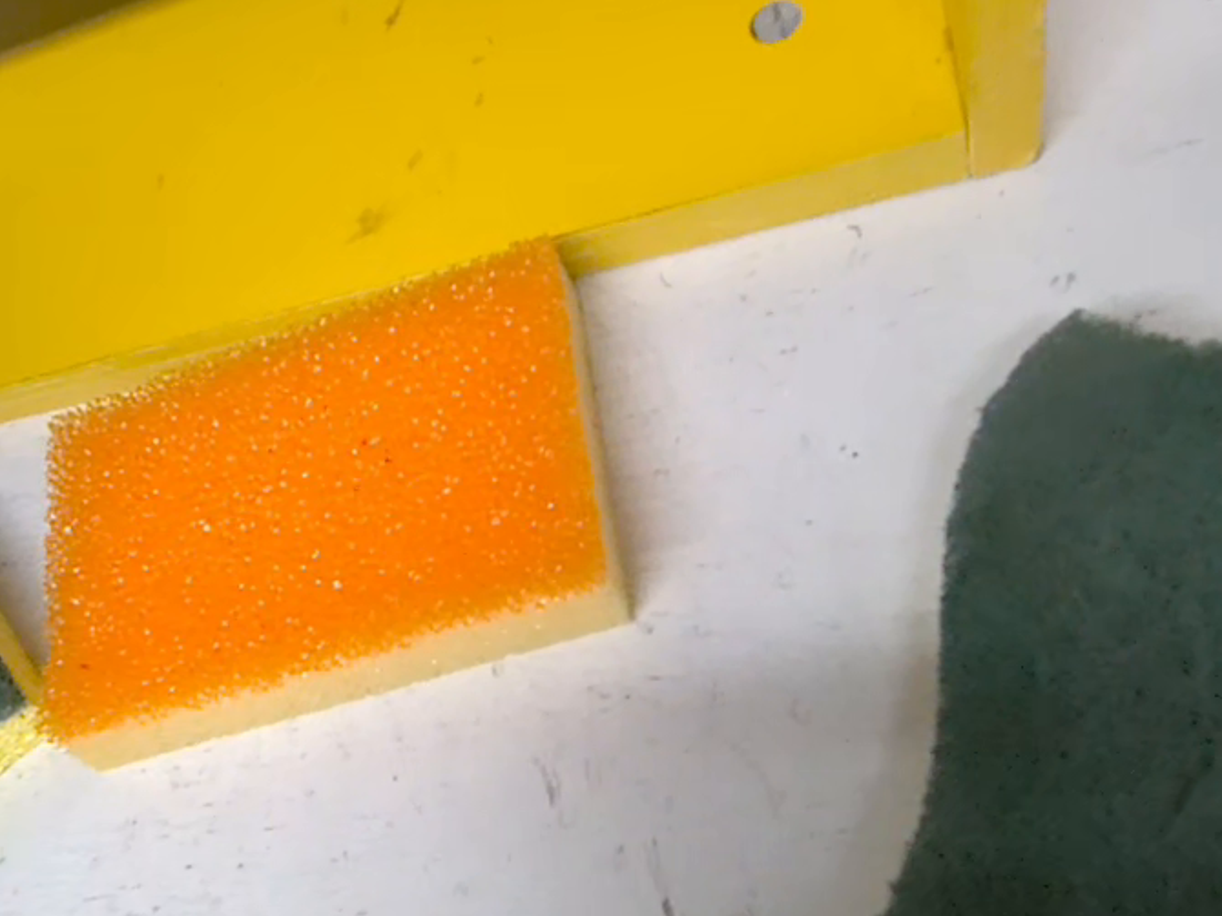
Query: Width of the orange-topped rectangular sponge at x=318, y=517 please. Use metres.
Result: 0.072m
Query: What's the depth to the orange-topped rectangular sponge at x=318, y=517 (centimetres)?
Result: 23.1cm
